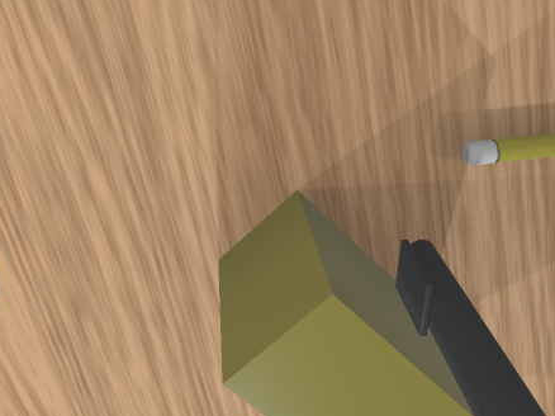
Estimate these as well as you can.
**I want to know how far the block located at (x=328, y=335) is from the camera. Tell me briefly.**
Somewhere near 14.4 cm.

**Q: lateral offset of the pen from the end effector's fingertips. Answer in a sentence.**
It's 11.0 cm right.

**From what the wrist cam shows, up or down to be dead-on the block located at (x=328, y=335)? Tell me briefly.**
Looks like down.

